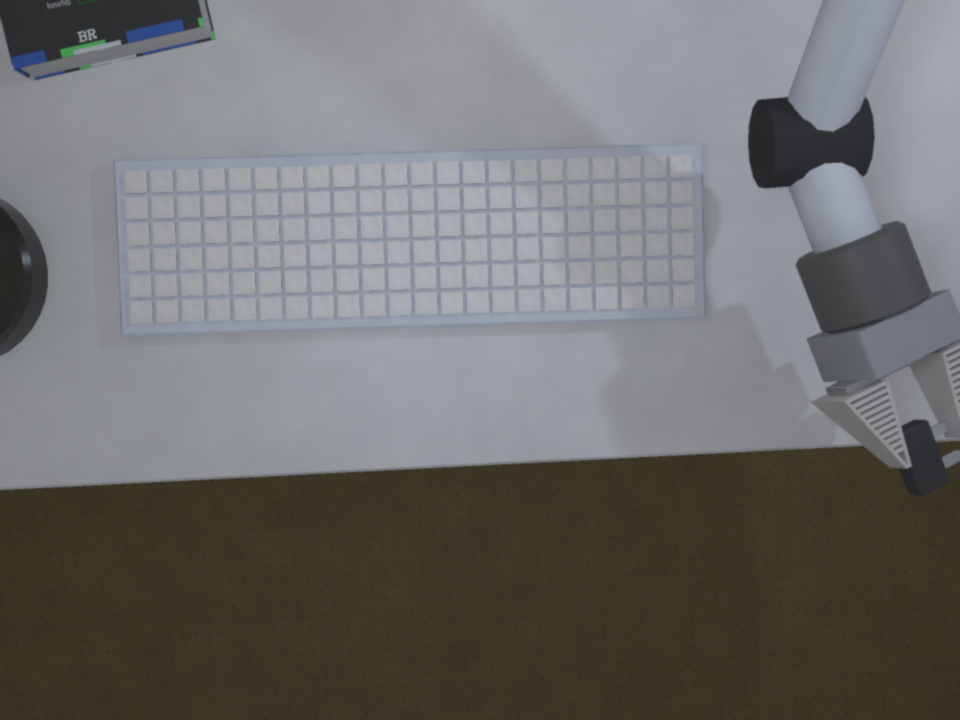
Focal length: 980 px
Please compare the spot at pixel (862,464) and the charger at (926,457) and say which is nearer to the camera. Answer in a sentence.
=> Between the spot at pixel (862,464) and the charger at (926,457), the one that comes first in depth is the charger at (926,457).
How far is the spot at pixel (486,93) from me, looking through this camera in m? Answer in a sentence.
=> The spot at pixel (486,93) appears at a camera distance of 0.730 meters.
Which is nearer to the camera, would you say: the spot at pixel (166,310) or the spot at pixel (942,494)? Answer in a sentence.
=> In the comparison between the spot at pixel (166,310) and the spot at pixel (942,494), the closer to the camera is the spot at pixel (166,310).
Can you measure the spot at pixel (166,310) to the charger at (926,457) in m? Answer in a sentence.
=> Going straight from the spot at pixel (166,310) to the charger at (926,457) covers 0.537 meters.
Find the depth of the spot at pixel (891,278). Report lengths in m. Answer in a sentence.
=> From the viewpoint of this photo, the spot at pixel (891,278) is 0.603 meters away.
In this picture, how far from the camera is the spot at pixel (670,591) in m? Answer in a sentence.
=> From the lens, the spot at pixel (670,591) is about 1.563 meters away.
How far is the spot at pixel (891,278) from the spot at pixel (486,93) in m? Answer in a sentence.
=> The spot at pixel (891,278) and the spot at pixel (486,93) are 0.317 meters apart.
